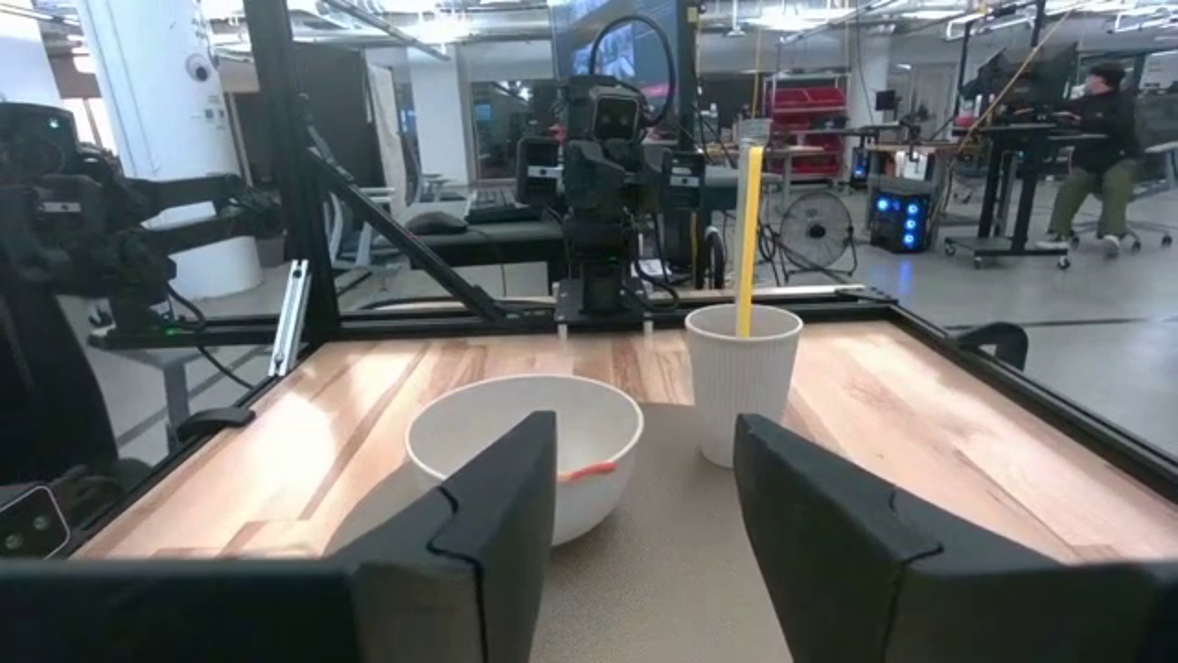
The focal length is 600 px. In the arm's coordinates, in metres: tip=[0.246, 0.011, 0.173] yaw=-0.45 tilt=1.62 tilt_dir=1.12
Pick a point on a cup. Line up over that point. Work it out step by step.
Cup: pixel (740, 383)
Spot straight below the gripper: below the picture
Offset right in the picture ≈ 0.090 m
Offset up in the picture ≈ 0.280 m
Picture right, in the arm's axes = (cos(yaw), sin(yaw)) = (cos(-0.45), sin(-0.45)) = (0.900, -0.435)
Picture up, in the arm's axes = (-sin(yaw), cos(yaw)) = (0.435, 0.900)
Move = offset right · picture right + offset up · picture up = 0.090 · (0.900, -0.435) + 0.280 · (0.435, 0.900) = (0.203, 0.213) m
New position = tip + move = (0.246, 0.011) + (0.203, 0.213) = (0.449, 0.224) m
Distance to move = √(0.203² + 0.213²) = 0.294 m
Already lined up (within 0.02 m)? 0.294 ≥ 0.02, so no
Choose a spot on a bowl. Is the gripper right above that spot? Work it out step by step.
Bowl: pixel (600, 439)
Spot straight below the gripper: below the picture
Offset right in the picture ≈ -0.006 m
Offset up in the picture ≈ 0.266 m
Picture right, in the arm's axes = (cos(yaw), sin(yaw)) = (cos(-0.45), sin(-0.45)) = (0.900, -0.435)
Picture up, in the arm's axes = (-sin(yaw), cos(yaw)) = (0.435, 0.900)
Move = offset right · picture right + offset up · picture up = -0.006 · (0.900, -0.435) + 0.266 · (0.435, 0.900) = (0.110, 0.242) m
New position = tip + move = (0.246, 0.011) + (0.110, 0.242) = (0.356, 0.253) m
Distance to move = √(0.110² + 0.242²) = 0.266 m
Lined up (within 0.02 m)? 0.266 ≥ 0.02, so no
